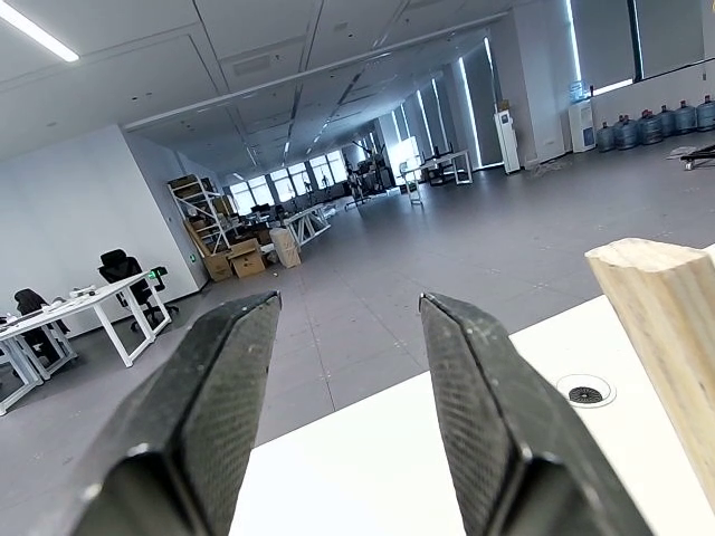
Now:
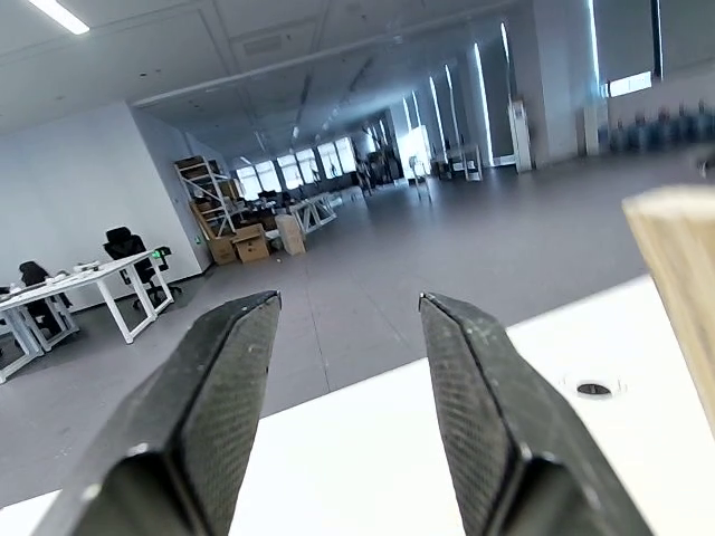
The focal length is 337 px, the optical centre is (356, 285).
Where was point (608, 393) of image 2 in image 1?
[599, 399]
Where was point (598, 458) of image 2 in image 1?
on the gripper
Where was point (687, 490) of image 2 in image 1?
[676, 497]
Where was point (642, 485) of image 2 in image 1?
[634, 493]
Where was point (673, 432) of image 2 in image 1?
[662, 439]
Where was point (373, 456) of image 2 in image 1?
[377, 476]
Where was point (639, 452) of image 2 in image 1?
[631, 461]
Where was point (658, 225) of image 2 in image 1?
[614, 271]
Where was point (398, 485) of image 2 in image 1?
[402, 504]
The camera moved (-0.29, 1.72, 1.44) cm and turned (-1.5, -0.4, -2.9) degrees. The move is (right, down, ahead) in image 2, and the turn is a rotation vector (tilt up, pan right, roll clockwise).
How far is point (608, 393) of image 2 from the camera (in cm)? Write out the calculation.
Match in image 1: (599, 399)
Lens distortion: small
With the camera's turn undone = (599, 399) rotated by (1.5, 0.4, 2.9) degrees = (595, 402)
Shift in x = 595 - 608 = -13 px
Pixels from centre = 595 - 356 = 239 px
Depth = (focal length * move right - pixels from centre * move ahead) / shift = (337 * (-0.29) - 239 * 1.44) / (-13) = (-97.73 - 344.16) / (-13) = -441.89 / (-13) = 34.0 cm
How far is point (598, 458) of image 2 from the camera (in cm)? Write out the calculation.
Match in image 1: it moves with the camera, so can't triangulate
Depth by eye ~ 4.9 cm
